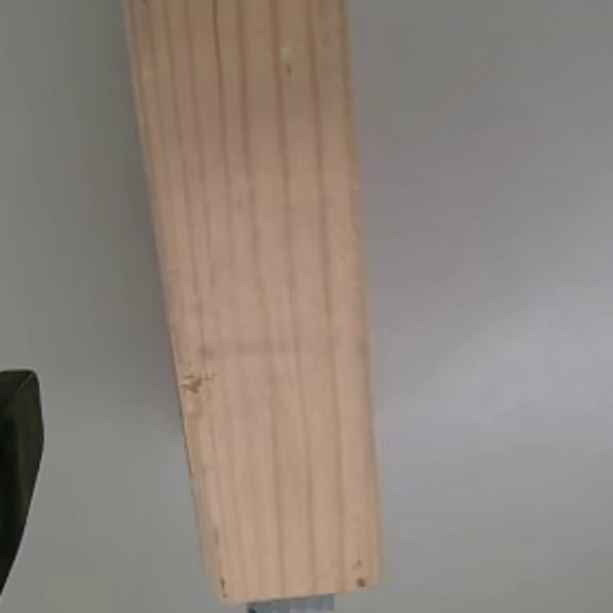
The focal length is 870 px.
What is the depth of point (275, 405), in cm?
16.1
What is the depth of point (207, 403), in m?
0.160
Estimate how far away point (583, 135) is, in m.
0.207
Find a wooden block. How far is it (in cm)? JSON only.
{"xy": [238, 45], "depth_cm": 13.8}
